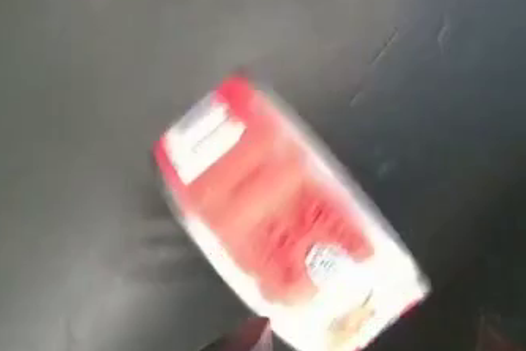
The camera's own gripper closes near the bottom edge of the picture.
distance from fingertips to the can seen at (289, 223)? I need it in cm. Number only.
3.2

